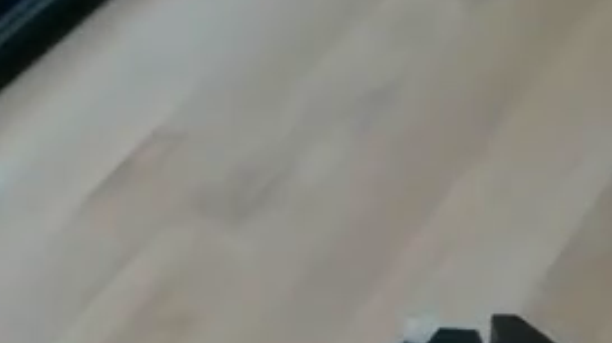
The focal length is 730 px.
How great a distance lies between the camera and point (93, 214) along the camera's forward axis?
0.307 metres

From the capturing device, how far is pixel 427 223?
0.780 ft

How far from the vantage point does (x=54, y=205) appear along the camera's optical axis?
320 millimetres

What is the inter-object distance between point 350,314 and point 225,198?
80mm

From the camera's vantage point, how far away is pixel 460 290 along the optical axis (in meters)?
0.217

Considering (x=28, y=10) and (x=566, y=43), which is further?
(x=28, y=10)

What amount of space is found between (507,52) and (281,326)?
0.135 meters

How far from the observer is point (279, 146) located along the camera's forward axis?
291mm

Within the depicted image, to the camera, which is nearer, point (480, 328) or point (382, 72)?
point (480, 328)

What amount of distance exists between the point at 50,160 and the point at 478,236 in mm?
205

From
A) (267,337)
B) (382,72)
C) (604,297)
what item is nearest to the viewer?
(604,297)

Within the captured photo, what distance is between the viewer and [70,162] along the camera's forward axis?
0.336m

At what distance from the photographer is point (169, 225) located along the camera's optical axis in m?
0.286

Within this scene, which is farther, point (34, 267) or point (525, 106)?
point (34, 267)

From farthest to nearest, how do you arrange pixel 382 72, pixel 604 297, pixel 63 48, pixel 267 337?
pixel 63 48 → pixel 382 72 → pixel 267 337 → pixel 604 297

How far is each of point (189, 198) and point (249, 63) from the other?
0.248 feet

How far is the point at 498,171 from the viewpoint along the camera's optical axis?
0.787 ft

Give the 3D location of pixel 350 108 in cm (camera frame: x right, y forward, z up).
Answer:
(1.9, 28.9, 2.5)

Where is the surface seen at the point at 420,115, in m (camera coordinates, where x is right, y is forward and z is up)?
(0.044, 0.272, 0.021)

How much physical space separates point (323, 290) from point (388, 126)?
7.1 cm

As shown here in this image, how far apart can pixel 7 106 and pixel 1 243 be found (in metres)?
0.094

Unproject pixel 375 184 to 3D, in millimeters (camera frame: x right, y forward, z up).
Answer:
(25, 258, -5)

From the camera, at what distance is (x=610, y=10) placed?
0.268m
